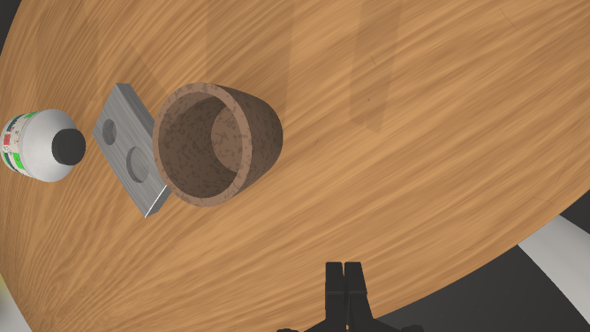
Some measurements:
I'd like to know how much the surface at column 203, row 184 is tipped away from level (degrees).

88 degrees

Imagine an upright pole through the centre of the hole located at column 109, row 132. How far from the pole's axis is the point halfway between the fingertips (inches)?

7.7 inches

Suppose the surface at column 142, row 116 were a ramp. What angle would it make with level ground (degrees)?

89 degrees

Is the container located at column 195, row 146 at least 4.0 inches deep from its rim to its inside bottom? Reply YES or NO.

NO

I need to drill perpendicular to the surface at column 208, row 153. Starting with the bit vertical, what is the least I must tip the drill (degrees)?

84 degrees

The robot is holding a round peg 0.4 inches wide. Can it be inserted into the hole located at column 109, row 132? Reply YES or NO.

YES

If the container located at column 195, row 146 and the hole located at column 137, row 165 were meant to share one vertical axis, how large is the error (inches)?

3.3 inches

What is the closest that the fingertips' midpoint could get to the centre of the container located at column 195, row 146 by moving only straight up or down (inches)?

3.6 inches

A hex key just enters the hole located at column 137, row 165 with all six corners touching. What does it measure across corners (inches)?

1.0 inches

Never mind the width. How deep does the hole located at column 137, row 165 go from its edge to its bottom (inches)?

0.2 inches

